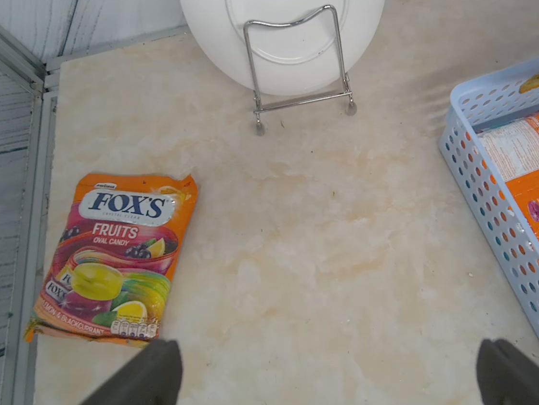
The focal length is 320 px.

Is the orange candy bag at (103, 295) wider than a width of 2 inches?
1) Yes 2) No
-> 1)
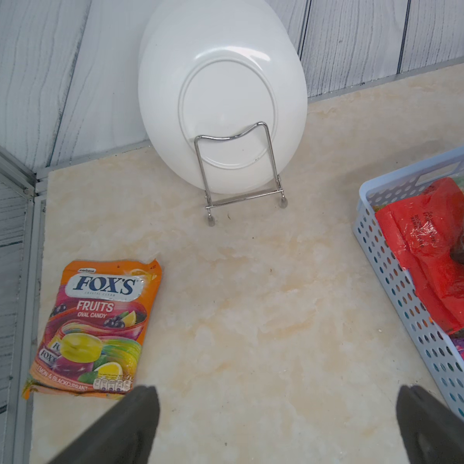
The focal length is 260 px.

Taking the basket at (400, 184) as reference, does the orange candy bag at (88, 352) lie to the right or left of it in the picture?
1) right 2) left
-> 2)
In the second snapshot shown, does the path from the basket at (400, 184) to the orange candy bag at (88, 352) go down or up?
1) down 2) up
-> 1)
